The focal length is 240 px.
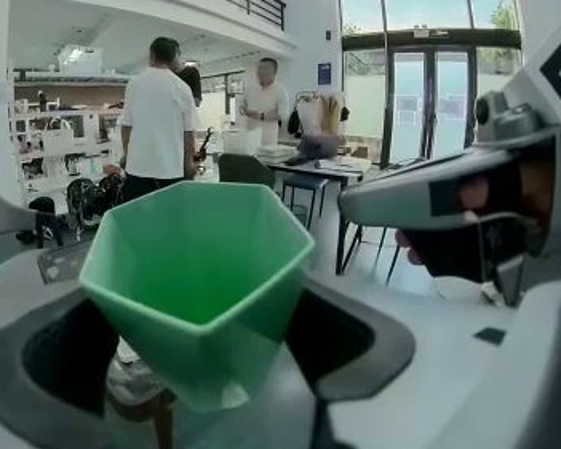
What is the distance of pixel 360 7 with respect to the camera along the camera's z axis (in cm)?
378.6

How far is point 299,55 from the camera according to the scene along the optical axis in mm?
4453

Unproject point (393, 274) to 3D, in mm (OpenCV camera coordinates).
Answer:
(890, 404, 2015)

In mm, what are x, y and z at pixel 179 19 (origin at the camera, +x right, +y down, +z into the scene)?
(-1093, -2514, 2119)

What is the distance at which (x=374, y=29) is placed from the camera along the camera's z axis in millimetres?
3903

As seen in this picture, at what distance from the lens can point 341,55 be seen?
4244 millimetres

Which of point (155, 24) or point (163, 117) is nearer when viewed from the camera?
point (163, 117)

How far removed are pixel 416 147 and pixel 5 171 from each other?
20.392 ft

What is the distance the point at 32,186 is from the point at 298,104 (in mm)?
4829

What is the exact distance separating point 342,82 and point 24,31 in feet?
19.05

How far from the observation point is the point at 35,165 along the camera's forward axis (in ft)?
7.86

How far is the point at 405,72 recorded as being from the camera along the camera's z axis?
4140 mm

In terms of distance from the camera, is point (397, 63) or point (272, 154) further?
point (397, 63)

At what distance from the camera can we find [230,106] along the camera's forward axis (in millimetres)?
5416

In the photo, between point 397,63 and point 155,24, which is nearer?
point 155,24

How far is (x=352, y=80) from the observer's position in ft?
14.91

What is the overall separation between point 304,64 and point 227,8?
231.1cm

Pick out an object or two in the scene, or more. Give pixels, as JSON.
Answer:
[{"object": "cup", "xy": [198, 282]}]
